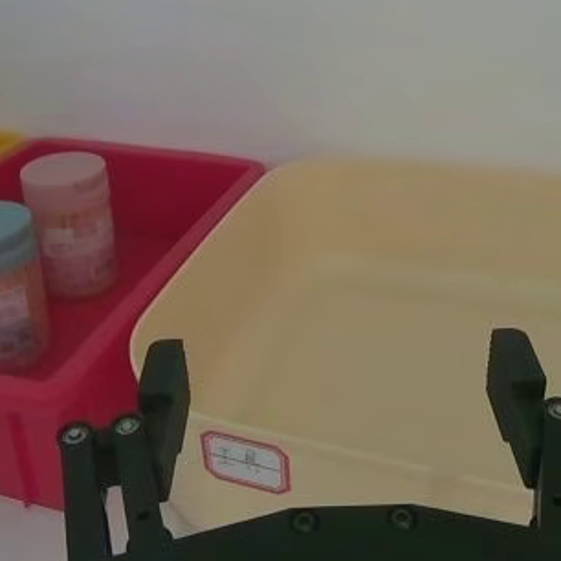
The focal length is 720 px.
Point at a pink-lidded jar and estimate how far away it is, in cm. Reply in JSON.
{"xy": [63, 186], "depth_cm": 41.2}
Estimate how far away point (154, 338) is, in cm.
30.5
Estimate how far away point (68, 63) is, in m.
0.50
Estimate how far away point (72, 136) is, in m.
0.52
